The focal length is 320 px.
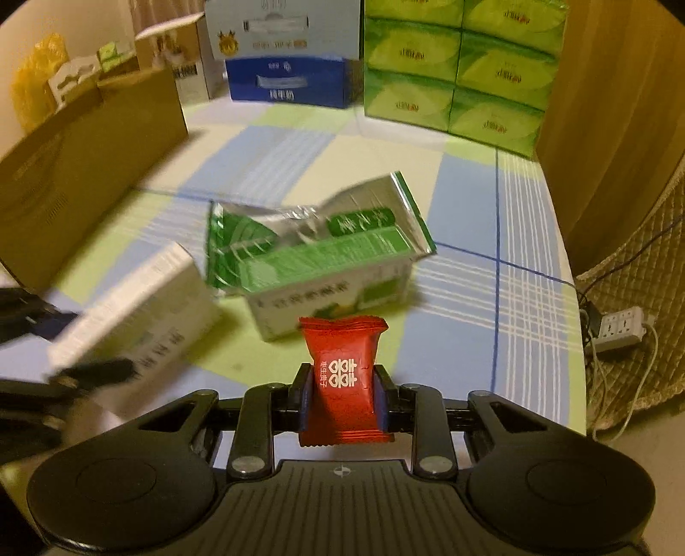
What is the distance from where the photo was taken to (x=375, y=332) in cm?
14.5

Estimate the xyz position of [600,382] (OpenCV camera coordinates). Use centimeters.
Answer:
(56.1, 18.5, 50.8)

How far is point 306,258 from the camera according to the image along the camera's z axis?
199mm

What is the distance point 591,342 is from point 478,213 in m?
0.43

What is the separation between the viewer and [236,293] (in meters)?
0.25

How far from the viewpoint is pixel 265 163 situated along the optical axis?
357 millimetres

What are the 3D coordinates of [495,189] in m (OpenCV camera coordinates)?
(0.182, -0.126, 0.331)

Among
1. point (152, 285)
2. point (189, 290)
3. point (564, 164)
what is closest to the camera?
point (152, 285)

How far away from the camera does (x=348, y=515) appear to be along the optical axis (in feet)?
0.14

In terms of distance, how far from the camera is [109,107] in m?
0.25

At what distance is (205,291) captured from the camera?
20.4cm

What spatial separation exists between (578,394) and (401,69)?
0.43 meters

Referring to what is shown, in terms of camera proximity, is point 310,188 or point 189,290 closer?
point 189,290

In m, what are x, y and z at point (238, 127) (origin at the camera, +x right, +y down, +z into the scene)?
(-0.155, -0.257, 0.419)

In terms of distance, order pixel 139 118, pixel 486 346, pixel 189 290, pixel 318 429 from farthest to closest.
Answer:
pixel 139 118 > pixel 486 346 > pixel 189 290 > pixel 318 429

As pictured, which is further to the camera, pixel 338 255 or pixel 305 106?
pixel 305 106

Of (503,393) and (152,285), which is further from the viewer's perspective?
(503,393)

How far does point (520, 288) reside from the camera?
254 millimetres

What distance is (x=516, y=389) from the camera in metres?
0.20

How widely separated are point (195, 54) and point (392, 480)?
2.099ft

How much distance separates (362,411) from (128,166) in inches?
16.14

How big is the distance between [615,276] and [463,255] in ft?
2.06

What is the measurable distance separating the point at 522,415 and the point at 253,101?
587mm
